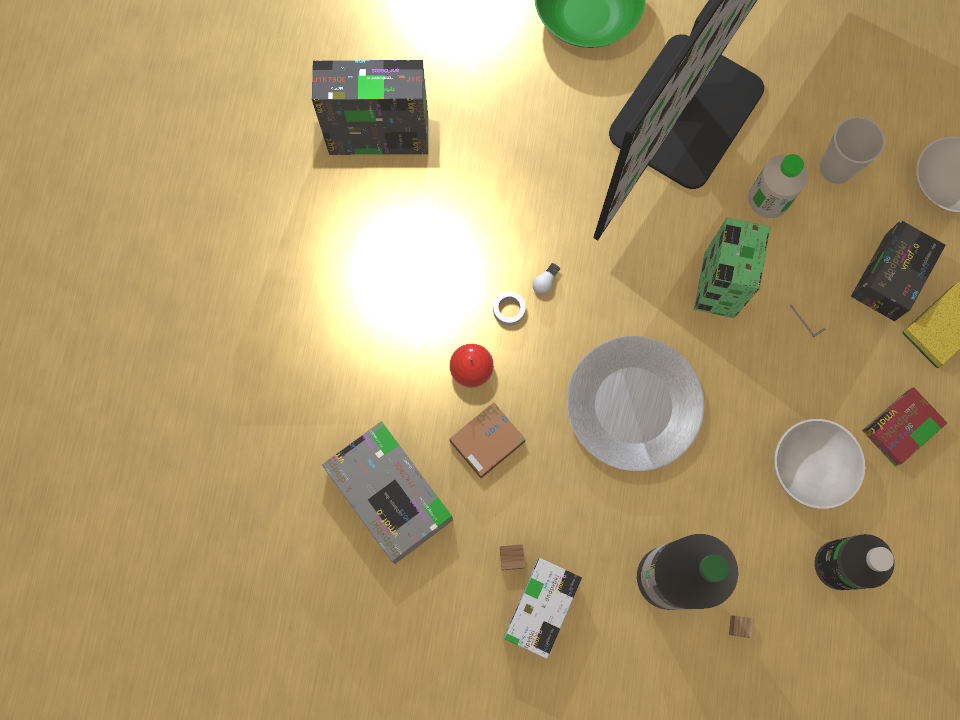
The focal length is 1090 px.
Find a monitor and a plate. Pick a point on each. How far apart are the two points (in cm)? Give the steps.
Monitor: pixel (669, 99), depth: about 133.7 cm
Plate: pixel (635, 403), depth: about 157.7 cm
Offset in the image plane: about 38.3 cm
Depth offset = 157.7 - 133.7 = 24.0 cm
Distance = sqrt(offset in the image plane^2 + depth offset^2) = sqrt(38.3^2 + 24.0^2) = 45.2 cm
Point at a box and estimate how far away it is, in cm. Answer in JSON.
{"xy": [732, 268], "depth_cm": 147.1}
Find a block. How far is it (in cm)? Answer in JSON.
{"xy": [741, 626], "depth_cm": 148.4}
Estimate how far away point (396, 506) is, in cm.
148.0
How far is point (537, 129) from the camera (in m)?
1.680
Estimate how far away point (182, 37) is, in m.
1.714
